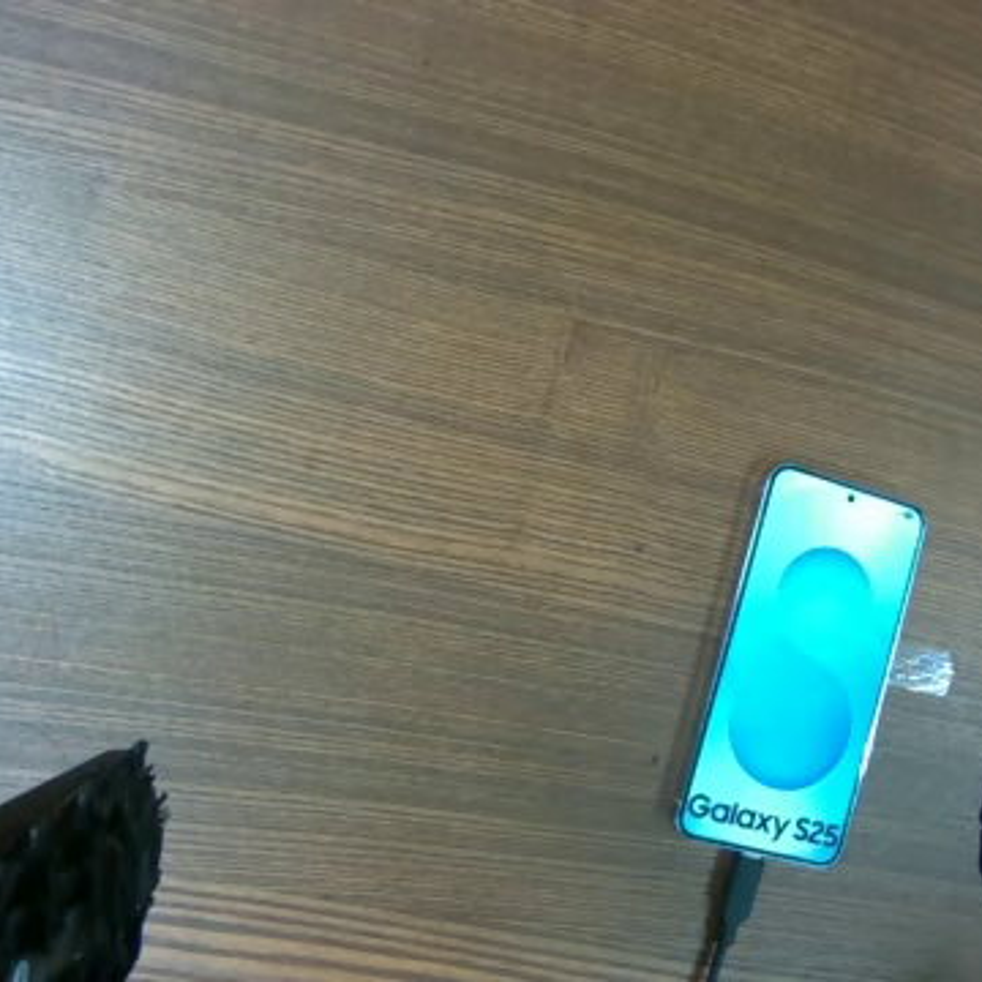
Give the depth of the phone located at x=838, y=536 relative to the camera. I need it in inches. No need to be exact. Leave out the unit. 14
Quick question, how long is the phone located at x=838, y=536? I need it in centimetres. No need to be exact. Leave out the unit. 15
